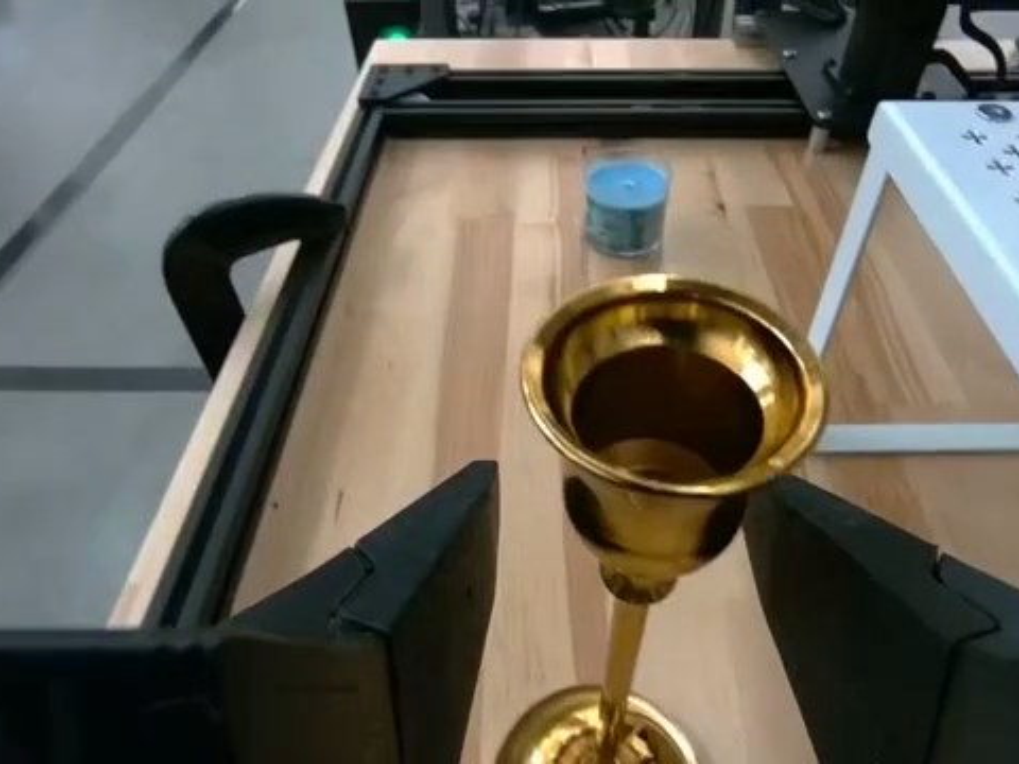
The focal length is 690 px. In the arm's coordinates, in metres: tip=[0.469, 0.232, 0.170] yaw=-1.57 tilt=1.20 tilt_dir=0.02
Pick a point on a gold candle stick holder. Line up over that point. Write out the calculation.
Gold candle stick holder: pixel (674, 427)
Spot straight below the gripper: (631, 507)
Offset right in the picture ~ 0.006 m
Offset up in the picture ~ -0.002 m
Picture right, in the arm's axes = (cos(yaw), sin(yaw)) = (cos(-1.57), sin(-1.57)) = (0.001, -1.000)
Picture up, in the arm's axes = (-sin(yaw), cos(yaw)) = (1.000, 0.001)
Move = offset right * picture right + offset up * picture up = 0.006 * (0.001, -1.000) + (-0.002) * (1.000, 0.001) = (-0.002, -0.006) m
New position = tip + move = (0.469, 0.232) + (-0.002, -0.006) = (0.467, 0.226) m
Distance to move = sqrt((-0.002)**2 + (-0.006)**2) = 0.006 m
Lined up before the move (within 0.02 m)? 0.006 < 0.02, so yes
